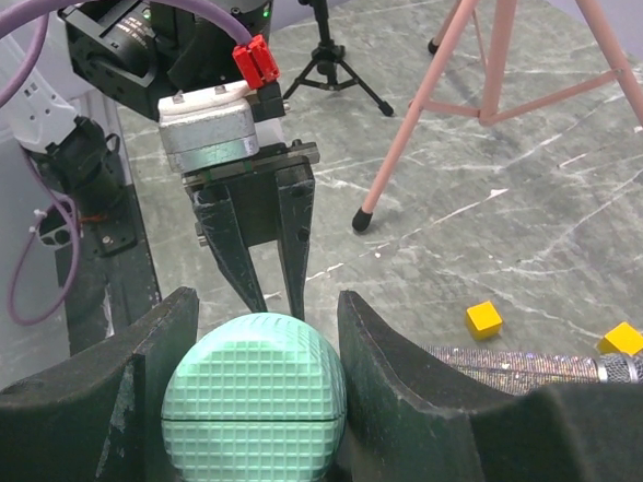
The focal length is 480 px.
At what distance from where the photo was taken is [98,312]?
0.56 metres

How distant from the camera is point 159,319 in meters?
0.11

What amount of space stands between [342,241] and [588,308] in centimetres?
26.2

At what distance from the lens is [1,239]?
0.66 meters

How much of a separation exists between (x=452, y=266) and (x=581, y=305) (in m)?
0.13

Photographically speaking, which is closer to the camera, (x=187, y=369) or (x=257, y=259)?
(x=187, y=369)

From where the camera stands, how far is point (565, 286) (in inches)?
19.72

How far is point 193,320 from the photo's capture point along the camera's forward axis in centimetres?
13.3

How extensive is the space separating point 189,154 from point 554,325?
0.41m

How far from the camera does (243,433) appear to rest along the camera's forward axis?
9.9 cm

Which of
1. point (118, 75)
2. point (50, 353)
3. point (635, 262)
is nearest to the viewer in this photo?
point (118, 75)

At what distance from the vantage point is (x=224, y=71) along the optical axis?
0.28 meters

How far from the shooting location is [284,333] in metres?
0.10

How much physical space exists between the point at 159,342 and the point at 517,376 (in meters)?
0.39

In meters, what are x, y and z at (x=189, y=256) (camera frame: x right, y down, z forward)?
(-0.169, 0.020, 0.594)

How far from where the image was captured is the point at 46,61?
2.504 ft

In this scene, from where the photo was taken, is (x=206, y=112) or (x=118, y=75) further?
(x=118, y=75)

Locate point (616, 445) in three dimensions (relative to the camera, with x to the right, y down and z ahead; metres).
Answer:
(0.019, 0.013, 0.032)

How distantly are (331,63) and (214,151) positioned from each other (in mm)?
497

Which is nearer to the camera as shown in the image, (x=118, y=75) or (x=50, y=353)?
(x=118, y=75)

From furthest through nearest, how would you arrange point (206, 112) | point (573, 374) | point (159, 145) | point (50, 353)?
point (159, 145)
point (50, 353)
point (573, 374)
point (206, 112)

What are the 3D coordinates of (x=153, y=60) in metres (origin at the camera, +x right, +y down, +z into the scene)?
(-0.112, -0.120, 0.308)

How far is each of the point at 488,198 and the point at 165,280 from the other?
40.3 centimetres
